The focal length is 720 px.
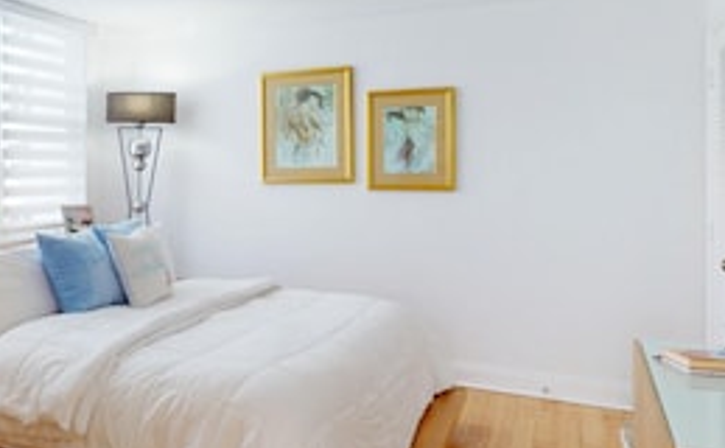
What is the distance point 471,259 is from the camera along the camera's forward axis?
464 cm

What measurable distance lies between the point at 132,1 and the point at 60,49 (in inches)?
32.1

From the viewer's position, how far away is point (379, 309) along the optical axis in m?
3.47

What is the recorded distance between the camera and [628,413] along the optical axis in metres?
4.38

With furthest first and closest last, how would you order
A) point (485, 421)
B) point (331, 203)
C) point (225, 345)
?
point (331, 203) → point (485, 421) → point (225, 345)

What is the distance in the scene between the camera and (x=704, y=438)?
1806mm

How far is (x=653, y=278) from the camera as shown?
438 centimetres

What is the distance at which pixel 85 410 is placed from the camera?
231 cm

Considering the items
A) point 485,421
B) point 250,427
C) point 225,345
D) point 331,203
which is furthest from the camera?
point 331,203

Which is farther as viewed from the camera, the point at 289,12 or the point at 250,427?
the point at 289,12

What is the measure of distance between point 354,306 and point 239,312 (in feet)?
1.77

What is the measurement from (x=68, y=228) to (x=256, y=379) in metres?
2.82

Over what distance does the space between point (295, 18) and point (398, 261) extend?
1753 mm

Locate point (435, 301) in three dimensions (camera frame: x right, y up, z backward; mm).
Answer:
(373, -456, -4714)

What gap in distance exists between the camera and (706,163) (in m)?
4.18

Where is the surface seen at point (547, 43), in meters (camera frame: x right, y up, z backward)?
(0.98, 1.05, -4.45)

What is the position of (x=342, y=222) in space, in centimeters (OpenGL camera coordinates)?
(-18, 2, -485)

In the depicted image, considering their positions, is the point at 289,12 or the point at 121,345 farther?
the point at 289,12

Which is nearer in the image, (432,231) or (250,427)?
(250,427)

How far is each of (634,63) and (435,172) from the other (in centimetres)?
119

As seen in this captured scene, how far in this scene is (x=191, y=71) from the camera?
5138 millimetres

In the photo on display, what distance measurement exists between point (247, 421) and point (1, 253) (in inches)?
65.3

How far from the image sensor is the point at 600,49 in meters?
4.39
